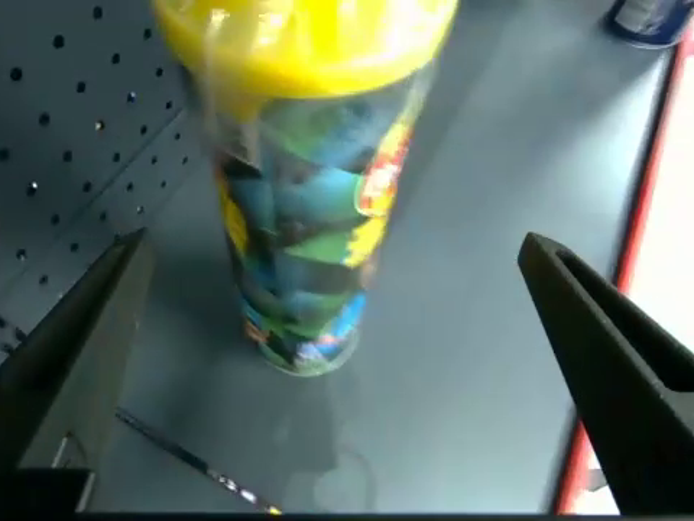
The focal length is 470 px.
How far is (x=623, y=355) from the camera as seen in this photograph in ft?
0.301

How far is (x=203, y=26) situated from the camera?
3.95 inches

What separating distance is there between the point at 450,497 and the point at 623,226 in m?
0.219

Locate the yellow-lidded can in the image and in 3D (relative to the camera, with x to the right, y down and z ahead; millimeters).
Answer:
[311, 217], at (-11, -13, 147)

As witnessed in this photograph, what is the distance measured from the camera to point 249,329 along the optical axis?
244mm

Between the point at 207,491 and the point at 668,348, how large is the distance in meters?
0.215

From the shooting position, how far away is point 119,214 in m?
0.288

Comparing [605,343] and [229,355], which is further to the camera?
[229,355]

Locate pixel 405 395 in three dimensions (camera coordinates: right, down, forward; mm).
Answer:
(32, 75, 266)

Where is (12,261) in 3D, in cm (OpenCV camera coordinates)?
(-17.0, 0.0, 22.7)

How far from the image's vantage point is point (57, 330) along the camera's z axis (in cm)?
8.6

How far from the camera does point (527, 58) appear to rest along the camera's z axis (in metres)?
0.432

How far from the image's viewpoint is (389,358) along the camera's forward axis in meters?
0.277

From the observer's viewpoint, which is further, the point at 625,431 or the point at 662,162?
the point at 662,162

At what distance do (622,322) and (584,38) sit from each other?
441 millimetres

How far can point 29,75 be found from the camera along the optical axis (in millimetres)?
201

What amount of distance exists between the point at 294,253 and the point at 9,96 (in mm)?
149

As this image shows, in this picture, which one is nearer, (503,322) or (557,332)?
(557,332)
